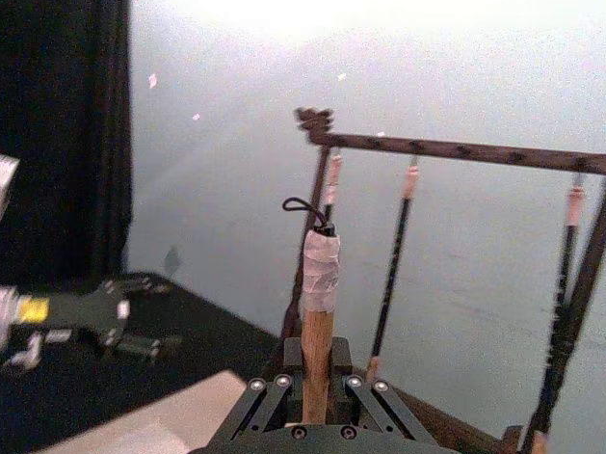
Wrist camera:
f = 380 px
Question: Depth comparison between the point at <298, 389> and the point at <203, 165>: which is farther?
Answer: the point at <203, 165>

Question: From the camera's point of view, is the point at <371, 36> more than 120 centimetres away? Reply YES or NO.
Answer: NO

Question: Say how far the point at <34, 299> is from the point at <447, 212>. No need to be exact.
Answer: 47 centimetres

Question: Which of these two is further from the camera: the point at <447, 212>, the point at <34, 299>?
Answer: the point at <447, 212>

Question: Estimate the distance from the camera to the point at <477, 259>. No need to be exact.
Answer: 46 centimetres

